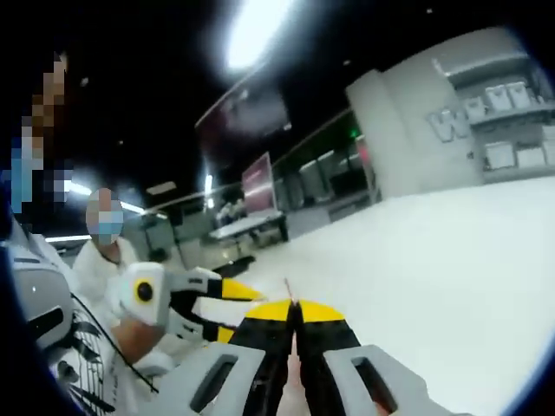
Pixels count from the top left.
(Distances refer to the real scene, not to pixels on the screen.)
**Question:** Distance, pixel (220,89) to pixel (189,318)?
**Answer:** 3.13 m

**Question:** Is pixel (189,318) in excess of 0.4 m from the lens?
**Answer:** No

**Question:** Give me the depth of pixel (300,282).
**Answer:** 0.37 m

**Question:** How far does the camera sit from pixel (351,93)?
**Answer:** 3.02 m

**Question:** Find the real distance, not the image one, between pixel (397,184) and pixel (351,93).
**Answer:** 2.09 m

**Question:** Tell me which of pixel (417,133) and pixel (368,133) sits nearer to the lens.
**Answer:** Pixel (417,133)

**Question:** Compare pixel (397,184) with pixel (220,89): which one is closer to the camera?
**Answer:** Pixel (220,89)

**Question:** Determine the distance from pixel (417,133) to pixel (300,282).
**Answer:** 3.47 m

